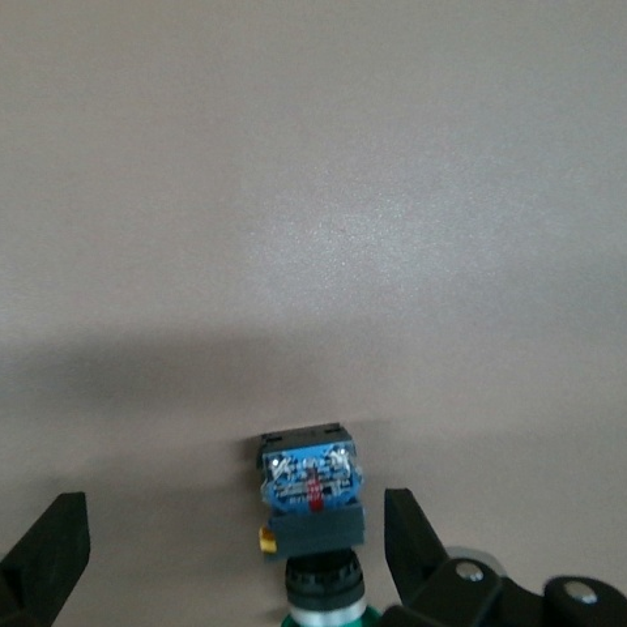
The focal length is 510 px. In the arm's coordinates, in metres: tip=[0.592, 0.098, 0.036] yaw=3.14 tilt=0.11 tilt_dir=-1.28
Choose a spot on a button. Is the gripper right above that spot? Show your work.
Button: pixel (312, 503)
Spot straight below the gripper: (245, 462)
Offset right in the image ≈ 0.025 m
Offset up in the image ≈ -0.007 m
Image right, in the arm's axes = (cos(yaw), sin(yaw)) = (cos(3.14), sin(3.14)) = (-1.000, 0.002)
Image up, in the arm's axes = (-sin(yaw), cos(yaw)) = (-0.002, -1.000)
Move = offset right × image right + offset up × image up = 0.025 × (-1.000, 0.002) + (-0.007) × (-0.002, -1.000) = (-0.025, 0.007) m
Target = tip + move = (0.592, 0.098) + (-0.025, 0.007) = (0.567, 0.105) m
Distance to move = √((-0.025)² + 0.007²) = 0.026 m
Lined up (within 0.02 m)? 0.026 ≥ 0.02, so no
